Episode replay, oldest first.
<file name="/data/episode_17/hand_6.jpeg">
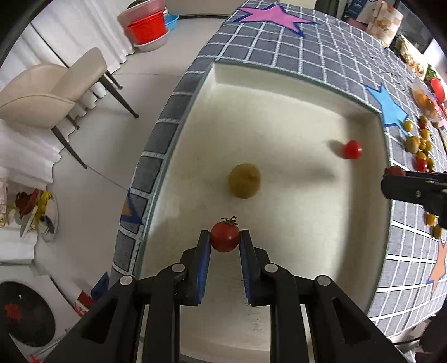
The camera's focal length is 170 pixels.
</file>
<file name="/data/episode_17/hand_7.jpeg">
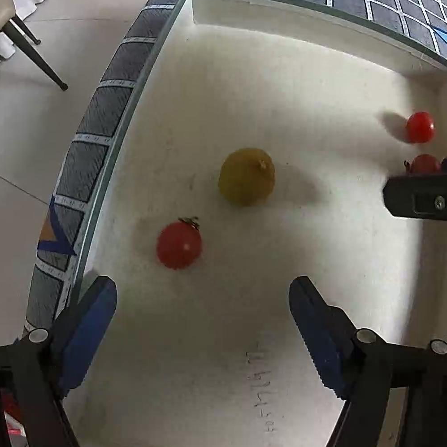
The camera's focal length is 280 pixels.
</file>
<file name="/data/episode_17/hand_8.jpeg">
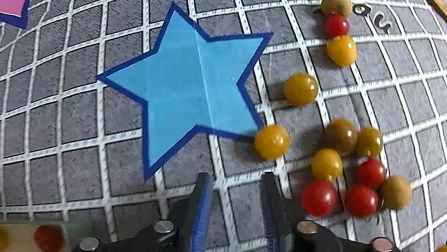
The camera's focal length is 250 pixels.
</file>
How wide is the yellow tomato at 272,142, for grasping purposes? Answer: It measures about 0.023 m.
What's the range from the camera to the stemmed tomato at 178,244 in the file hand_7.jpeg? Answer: 0.121 m or so.
